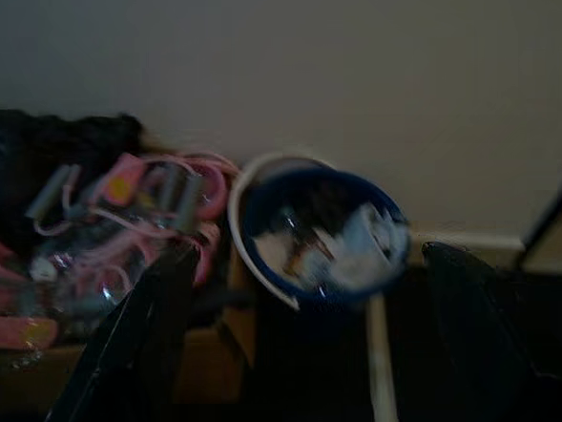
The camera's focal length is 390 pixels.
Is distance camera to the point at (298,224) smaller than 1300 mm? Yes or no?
Yes
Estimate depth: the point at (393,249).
The point at (393,249) sits about 67.4 cm away.
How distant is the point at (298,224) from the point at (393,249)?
Best guess: 18.2 cm.
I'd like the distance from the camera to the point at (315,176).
77.4 cm from the camera.
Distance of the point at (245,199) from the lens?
It's about 74.1 cm away.
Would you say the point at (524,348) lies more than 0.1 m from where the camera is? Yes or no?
No
